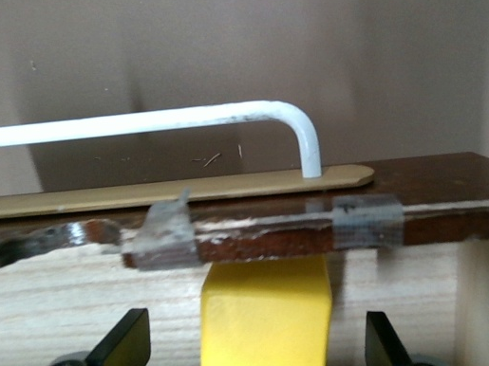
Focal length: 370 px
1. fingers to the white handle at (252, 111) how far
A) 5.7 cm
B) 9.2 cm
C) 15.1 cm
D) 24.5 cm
B) 9.2 cm
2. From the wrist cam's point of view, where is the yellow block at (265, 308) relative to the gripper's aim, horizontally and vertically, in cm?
right by 0.3 cm; up by 1.4 cm
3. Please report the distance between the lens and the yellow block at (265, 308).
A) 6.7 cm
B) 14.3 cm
B) 14.3 cm
